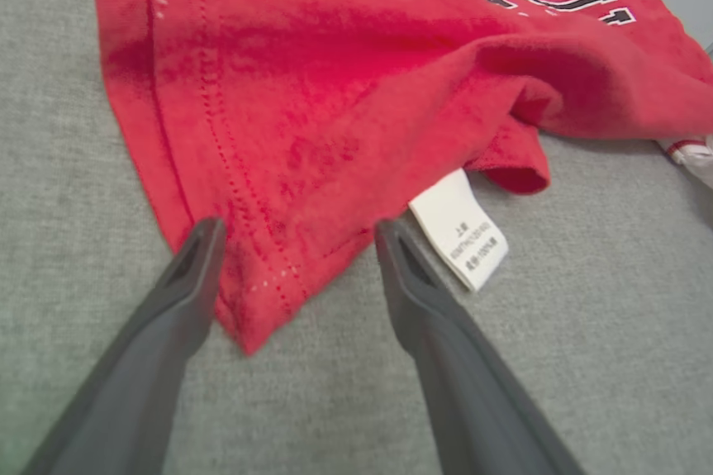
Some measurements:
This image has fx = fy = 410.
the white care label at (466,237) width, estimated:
3.1 centimeters.
